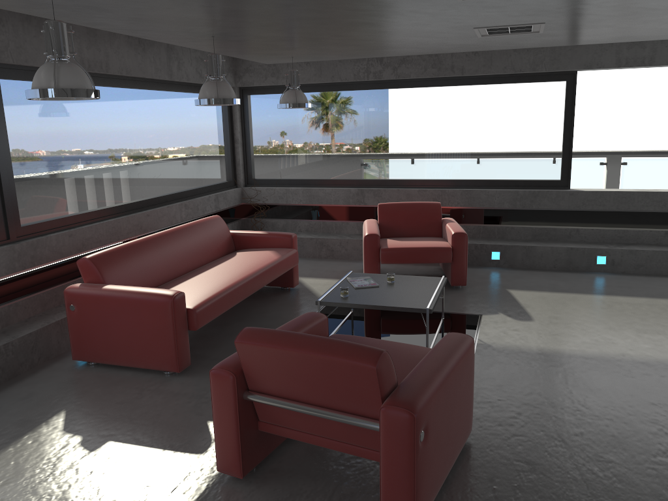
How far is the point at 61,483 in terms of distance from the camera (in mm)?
3202

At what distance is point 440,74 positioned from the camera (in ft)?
25.1

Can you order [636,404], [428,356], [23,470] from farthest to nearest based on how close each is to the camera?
[636,404] > [23,470] > [428,356]

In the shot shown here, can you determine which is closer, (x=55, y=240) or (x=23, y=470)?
(x=23, y=470)

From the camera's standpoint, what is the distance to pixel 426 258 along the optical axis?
6.48m

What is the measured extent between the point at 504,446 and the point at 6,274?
413cm

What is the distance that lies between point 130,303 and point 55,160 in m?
1.96

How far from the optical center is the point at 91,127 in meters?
5.95

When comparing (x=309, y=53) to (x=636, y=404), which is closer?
(x=636, y=404)

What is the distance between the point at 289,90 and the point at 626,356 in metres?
4.35

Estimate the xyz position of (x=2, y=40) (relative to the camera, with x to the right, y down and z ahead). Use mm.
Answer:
(-2705, -1719, 4727)

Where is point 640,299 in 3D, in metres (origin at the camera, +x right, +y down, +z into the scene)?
(3.23, 0.51, 6.11)

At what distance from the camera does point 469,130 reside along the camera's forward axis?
25.8ft

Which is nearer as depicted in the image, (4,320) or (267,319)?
(4,320)

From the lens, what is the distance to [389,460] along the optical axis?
264 cm

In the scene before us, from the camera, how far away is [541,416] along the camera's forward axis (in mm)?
3772

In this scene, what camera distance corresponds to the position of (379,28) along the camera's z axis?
15.4 ft

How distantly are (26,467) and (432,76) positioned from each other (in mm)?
6406

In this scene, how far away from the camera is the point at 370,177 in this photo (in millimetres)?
8431

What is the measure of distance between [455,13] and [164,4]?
78.4 inches

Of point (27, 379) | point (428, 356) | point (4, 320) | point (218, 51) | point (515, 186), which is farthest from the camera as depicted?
point (515, 186)

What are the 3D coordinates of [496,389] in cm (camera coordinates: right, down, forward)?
(117, 100, 416)

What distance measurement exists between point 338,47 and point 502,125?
2.93m
